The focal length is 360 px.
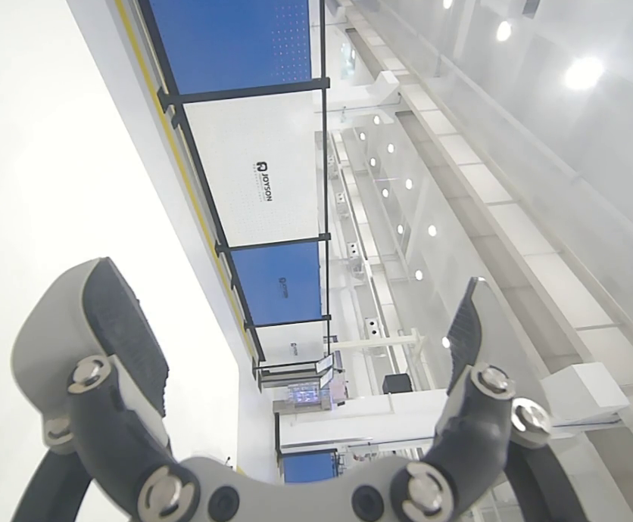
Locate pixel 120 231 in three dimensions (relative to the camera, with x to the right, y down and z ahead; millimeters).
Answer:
(-244, -36, 409)

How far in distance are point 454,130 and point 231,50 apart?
3.649 metres

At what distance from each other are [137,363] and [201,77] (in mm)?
2428

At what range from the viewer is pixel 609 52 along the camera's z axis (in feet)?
8.689

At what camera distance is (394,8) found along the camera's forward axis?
5.530 meters

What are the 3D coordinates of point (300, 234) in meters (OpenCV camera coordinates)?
(-0.136, -0.221, 2.923)

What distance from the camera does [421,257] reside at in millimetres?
5306

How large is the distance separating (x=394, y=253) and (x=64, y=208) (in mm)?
5686

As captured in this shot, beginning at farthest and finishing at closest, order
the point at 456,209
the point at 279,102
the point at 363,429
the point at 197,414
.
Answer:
the point at 456,209, the point at 363,429, the point at 279,102, the point at 197,414

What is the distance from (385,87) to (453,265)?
2829 millimetres

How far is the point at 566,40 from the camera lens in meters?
2.968

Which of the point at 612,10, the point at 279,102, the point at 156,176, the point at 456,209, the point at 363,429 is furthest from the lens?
the point at 456,209

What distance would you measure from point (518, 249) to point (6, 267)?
413.2cm

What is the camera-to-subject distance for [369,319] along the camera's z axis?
493.6cm

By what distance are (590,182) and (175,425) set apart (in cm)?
375.5

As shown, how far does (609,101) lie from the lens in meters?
2.748

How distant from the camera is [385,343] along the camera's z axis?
183.07 inches

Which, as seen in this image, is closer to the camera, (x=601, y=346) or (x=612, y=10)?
(x=612, y=10)

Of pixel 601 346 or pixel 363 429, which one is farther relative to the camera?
pixel 363 429

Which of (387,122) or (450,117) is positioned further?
(387,122)

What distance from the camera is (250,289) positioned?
3.195m

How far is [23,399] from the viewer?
239 mm

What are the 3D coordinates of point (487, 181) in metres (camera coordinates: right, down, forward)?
(2.035, -0.947, 4.209)
